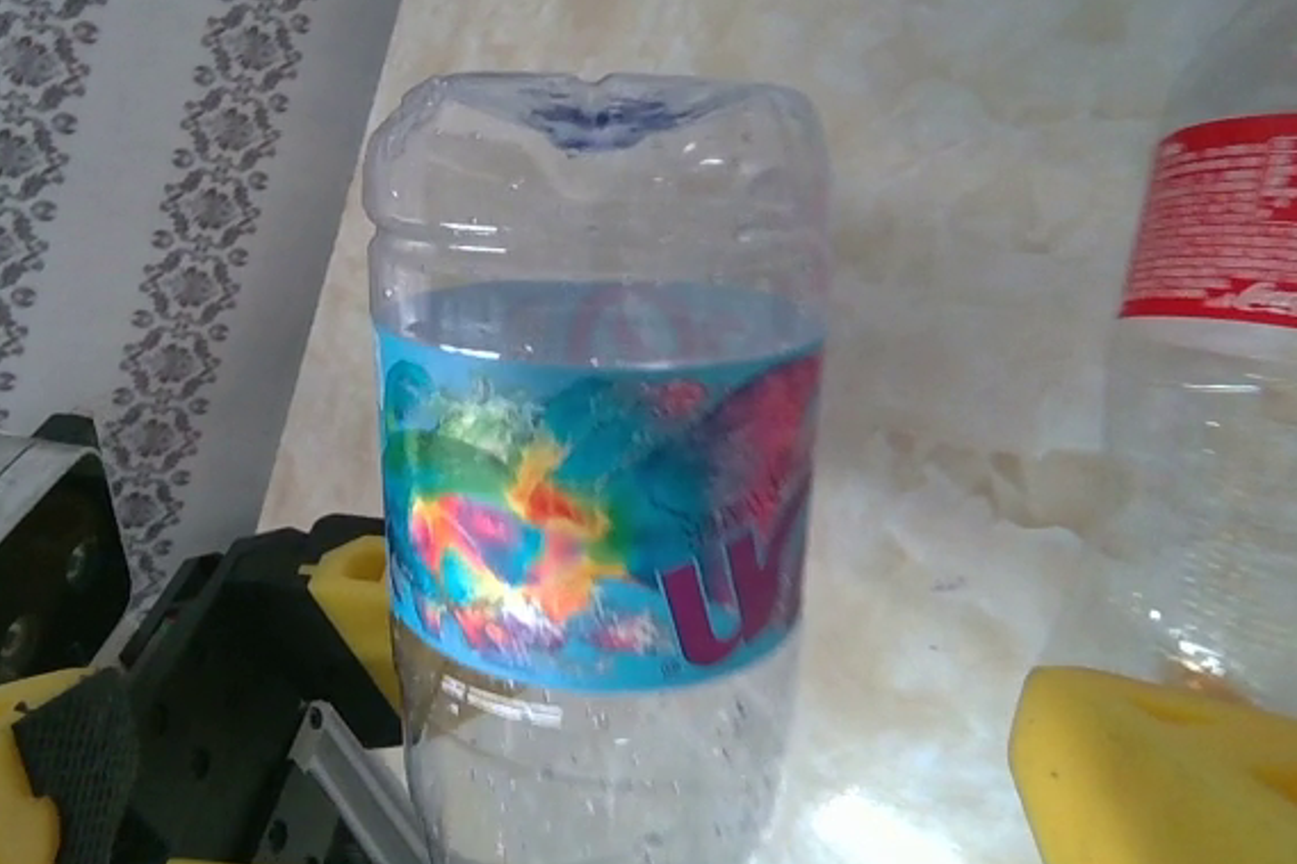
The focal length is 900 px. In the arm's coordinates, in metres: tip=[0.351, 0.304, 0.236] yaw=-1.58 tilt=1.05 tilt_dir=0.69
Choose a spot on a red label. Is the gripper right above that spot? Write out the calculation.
Red label: at (1213, 256)
Spot straight below the gripper: (1198, 654)
Gap right in the image ≈ 0.033 m
Gap up in the image ≈ 0.085 m
Image right, in the arm's axes = (cos(yaw), sin(yaw)) = (cos(-1.58), sin(-1.58)) = (-0.009, -1.000)
Image up, in the arm's axes = (-sin(yaw), cos(yaw)) = (1.000, -0.009)
Move = gap right · image right + gap up · image up = 0.033 · (-0.009, -1.000) + 0.085 · (1.000, -0.009) = (0.085, -0.034) m
New position = tip + move = (0.351, 0.304) + (0.085, -0.034) = (0.436, 0.270) m
Distance to move = √(0.085² + (-0.034)²) = 0.092 m
Lined up (within 0.02 m)? 0.092 ≥ 0.02, so no
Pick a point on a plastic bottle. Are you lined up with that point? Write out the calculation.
Plastic bottle: at (1188, 593)
Spot straight below the gripper: (1198, 654)
Gap right in the image ≈ 0.001 m
Gap up in the image ≈ 0.015 m
Image right, in the arm's axes = (cos(yaw), sin(yaw)) = (cos(-1.58), sin(-1.58)) = (-0.009, -1.000)
Image up, in the arm's axes = (-sin(yaw), cos(yaw)) = (1.000, -0.009)
Move = gap right · image right + gap up · image up = 0.001 · (-0.009, -1.000) + 0.015 · (1.000, -0.009) = (0.015, -0.001) m
New position = tip + move = (0.351, 0.304) + (0.015, -0.001) = (0.366, 0.303) m
Distance to move = √(0.015² + (-0.001)²) = 0.015 m
Lined up (within 0.02 m)? 0.015 < 0.02, so yes
